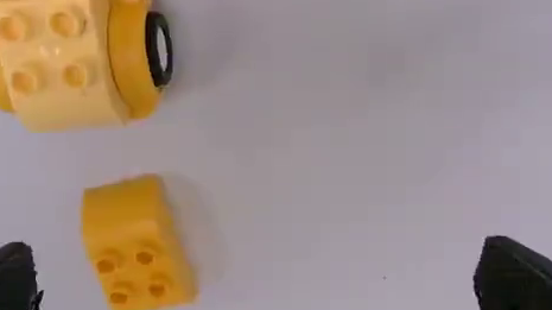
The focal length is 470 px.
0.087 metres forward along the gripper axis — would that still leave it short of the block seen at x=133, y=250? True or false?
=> false
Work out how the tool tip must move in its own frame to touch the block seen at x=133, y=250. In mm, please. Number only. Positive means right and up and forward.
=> [-49, -61, 67]
